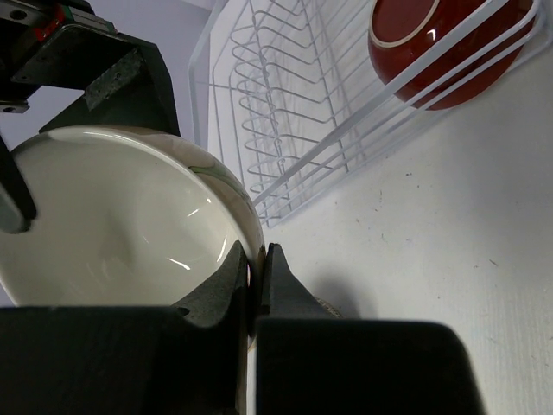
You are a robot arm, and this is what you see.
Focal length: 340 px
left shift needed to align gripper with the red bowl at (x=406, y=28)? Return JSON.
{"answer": false}
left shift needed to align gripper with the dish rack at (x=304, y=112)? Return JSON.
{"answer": false}
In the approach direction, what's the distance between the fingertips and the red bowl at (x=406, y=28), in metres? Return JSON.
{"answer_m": 0.165}
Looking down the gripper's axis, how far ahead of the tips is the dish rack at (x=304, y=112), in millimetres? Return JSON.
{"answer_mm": 324}
